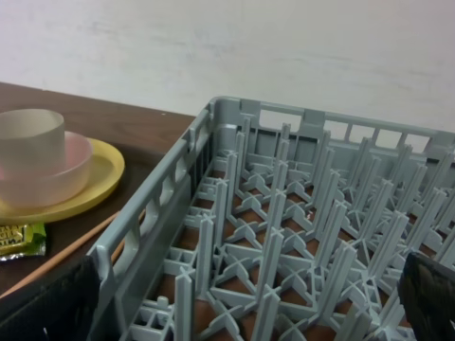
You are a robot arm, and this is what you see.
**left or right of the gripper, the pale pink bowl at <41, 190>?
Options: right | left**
left

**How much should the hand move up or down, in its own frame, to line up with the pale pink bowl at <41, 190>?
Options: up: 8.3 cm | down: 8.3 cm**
down: 8.3 cm

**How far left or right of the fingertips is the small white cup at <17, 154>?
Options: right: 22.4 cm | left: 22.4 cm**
left: 22.4 cm

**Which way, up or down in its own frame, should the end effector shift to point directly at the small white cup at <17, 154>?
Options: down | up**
down

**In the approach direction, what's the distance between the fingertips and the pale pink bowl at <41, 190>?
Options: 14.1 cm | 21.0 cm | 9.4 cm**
21.0 cm

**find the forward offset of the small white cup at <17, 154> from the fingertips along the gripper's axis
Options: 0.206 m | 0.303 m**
0.206 m

